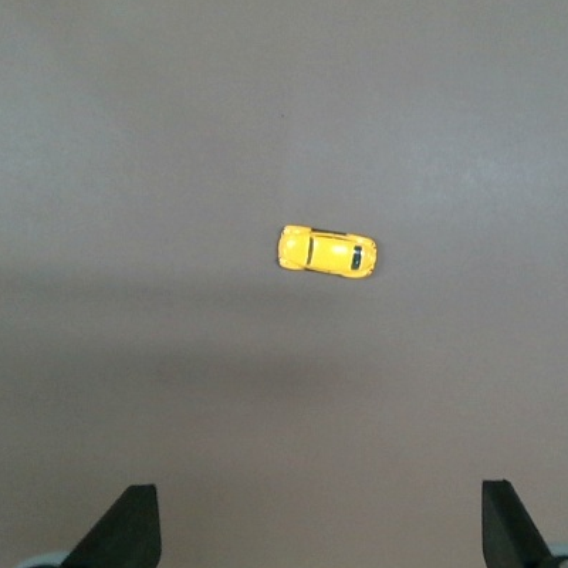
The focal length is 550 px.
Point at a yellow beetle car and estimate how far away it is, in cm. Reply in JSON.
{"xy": [308, 249], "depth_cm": 58.7}
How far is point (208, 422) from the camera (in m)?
0.65
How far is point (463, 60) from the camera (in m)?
0.58
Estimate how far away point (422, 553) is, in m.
0.66
